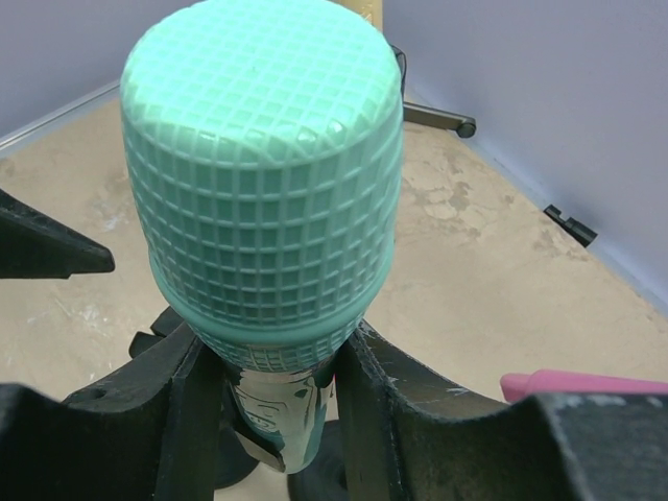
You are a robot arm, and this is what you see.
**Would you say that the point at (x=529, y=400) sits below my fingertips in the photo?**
Yep.

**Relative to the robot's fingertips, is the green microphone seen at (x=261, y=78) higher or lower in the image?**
Higher.

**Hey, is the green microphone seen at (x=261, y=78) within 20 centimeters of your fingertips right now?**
Yep.

